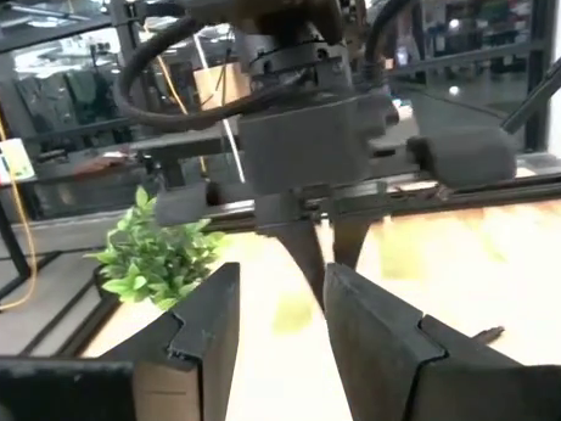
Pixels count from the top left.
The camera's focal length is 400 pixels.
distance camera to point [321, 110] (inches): 6.0
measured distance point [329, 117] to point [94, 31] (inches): 152.1
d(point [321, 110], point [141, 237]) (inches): 14.8
